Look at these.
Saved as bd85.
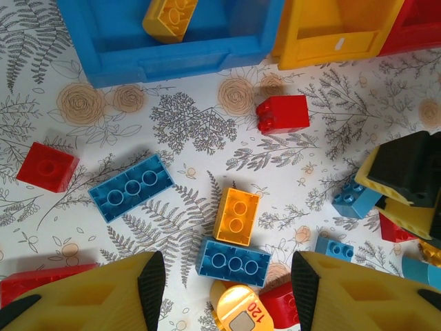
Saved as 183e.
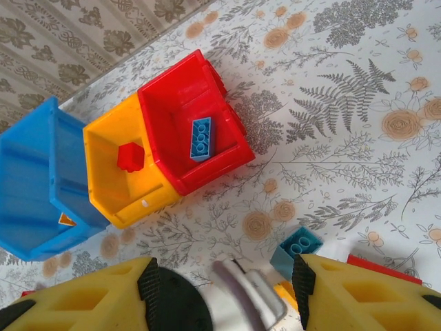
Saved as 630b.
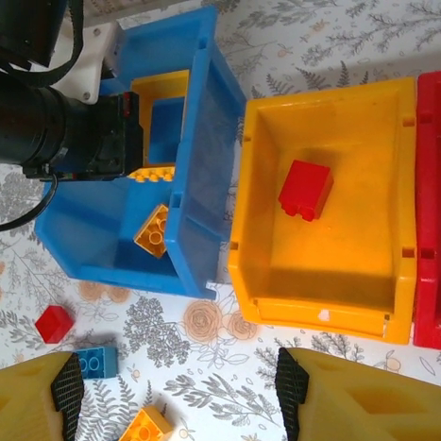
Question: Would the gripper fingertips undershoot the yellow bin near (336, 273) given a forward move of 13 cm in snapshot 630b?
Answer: yes

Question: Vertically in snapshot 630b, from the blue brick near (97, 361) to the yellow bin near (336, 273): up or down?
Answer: up

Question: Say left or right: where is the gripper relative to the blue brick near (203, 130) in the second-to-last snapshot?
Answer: right

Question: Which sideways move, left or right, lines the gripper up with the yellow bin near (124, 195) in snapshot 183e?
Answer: left

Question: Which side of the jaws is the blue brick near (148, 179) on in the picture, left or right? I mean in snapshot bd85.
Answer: left

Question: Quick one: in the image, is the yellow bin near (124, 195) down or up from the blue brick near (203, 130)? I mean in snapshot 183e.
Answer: down

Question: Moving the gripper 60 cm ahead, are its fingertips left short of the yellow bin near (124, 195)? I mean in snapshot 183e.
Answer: no

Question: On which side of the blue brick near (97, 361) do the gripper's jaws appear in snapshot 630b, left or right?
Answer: right

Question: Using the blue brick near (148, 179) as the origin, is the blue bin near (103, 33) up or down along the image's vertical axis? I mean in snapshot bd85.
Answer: up

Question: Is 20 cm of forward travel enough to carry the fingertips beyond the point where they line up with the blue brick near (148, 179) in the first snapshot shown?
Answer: yes

